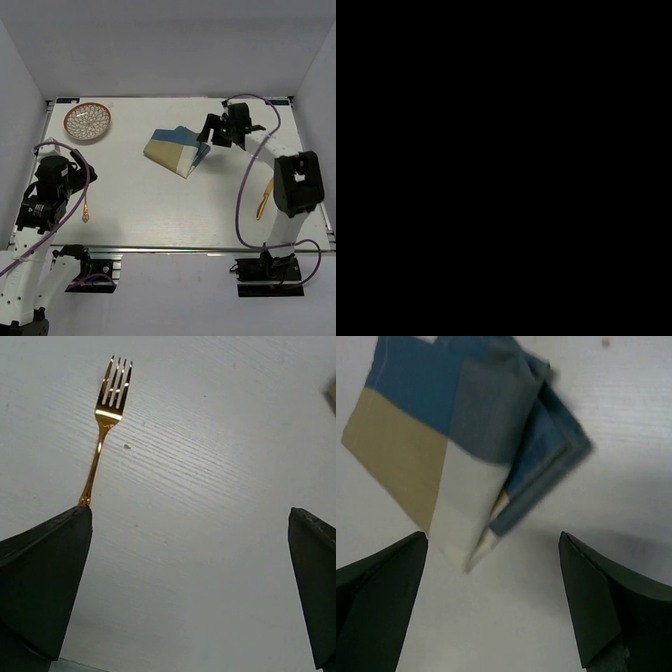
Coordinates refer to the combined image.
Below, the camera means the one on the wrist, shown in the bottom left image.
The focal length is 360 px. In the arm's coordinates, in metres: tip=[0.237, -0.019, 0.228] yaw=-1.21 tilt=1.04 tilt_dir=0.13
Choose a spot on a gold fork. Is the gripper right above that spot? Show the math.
Gold fork: at (103, 427)
Spot straight below the gripper: (119, 515)
Gap right in the image: about -0.019 m
Gap up in the image: about 0.086 m
Image right, in the arm's axes = (cos(yaw), sin(yaw)) = (cos(-1.21), sin(-1.21)) = (0.353, -0.936)
Image up, in the arm's axes = (-sin(yaw), cos(yaw)) = (0.936, 0.353)
Move = gap right * image right + gap up * image up = -0.019 * (0.353, -0.936) + 0.086 * (0.936, 0.353) = (0.074, 0.048) m
Goal = tip + move = (0.237, -0.019) + (0.074, 0.048) = (0.311, 0.029) m
Length of the move = sqrt(0.074^2 + 0.048^2) = 0.088 m
Lined up (within 0.02 m)? 0.088 >= 0.02, so no
